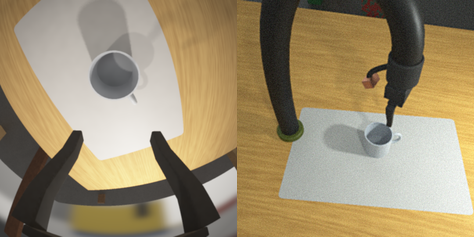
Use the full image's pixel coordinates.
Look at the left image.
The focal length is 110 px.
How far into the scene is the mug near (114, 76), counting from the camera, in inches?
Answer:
10.0 inches.
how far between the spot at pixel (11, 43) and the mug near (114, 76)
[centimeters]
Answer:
33.9 centimeters.
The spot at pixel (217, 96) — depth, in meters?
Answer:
0.281 meters.
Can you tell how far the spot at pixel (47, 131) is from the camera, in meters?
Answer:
0.353 meters.
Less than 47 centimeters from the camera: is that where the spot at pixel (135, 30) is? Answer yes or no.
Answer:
Yes.
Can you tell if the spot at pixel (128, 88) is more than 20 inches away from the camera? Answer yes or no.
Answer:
No.
